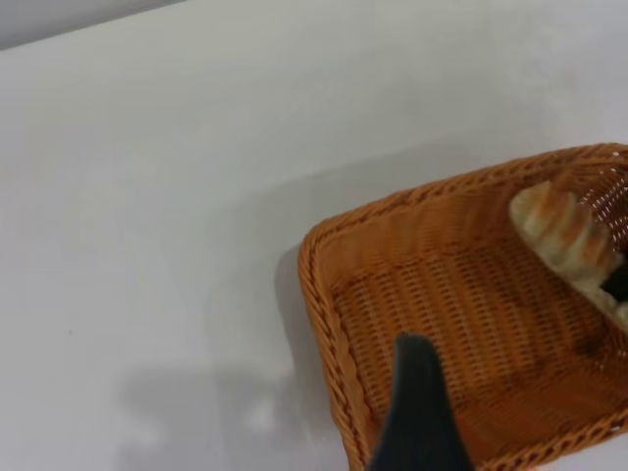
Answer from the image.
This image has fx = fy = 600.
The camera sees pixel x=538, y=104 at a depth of 58.1 cm.
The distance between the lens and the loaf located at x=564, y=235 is 48.2 cm.
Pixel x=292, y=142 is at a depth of 53.4 cm.
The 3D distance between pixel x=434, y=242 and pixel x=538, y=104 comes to 19.4 cm.
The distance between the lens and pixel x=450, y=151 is 55.5 cm.
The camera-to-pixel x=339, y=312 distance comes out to 48.6 cm.
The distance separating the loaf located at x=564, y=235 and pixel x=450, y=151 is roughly 13.1 cm.
